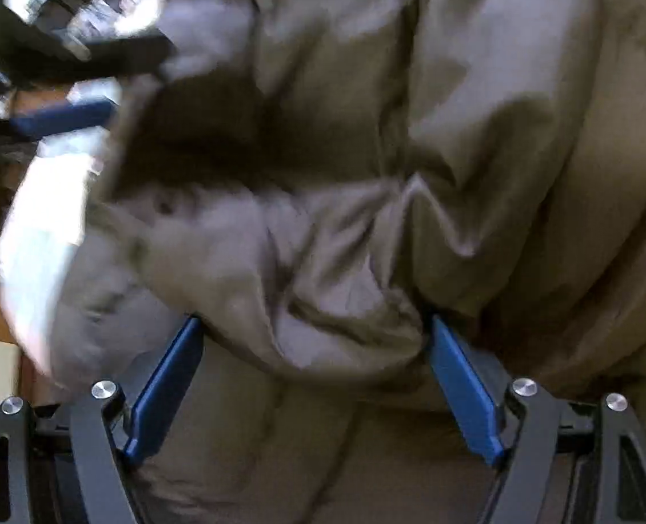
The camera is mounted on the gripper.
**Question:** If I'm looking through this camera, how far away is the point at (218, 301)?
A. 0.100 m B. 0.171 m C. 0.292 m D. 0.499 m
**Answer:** A

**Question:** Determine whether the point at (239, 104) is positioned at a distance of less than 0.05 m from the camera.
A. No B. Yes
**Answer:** A

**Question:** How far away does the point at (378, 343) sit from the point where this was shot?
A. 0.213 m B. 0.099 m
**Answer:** B

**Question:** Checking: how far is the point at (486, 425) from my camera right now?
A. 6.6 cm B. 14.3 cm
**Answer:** A

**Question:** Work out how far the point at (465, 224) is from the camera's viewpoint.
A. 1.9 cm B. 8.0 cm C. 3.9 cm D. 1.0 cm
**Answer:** B

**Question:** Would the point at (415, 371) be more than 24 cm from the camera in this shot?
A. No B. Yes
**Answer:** A

